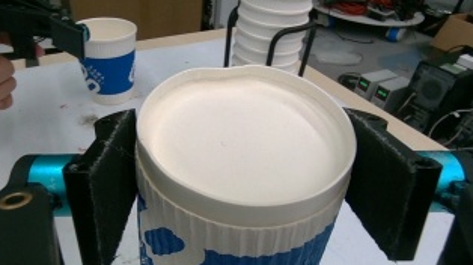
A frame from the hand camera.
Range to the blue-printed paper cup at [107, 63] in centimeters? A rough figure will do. 39cm.
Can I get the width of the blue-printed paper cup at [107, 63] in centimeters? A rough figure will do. 6cm.
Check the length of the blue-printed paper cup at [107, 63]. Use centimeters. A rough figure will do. 11cm.
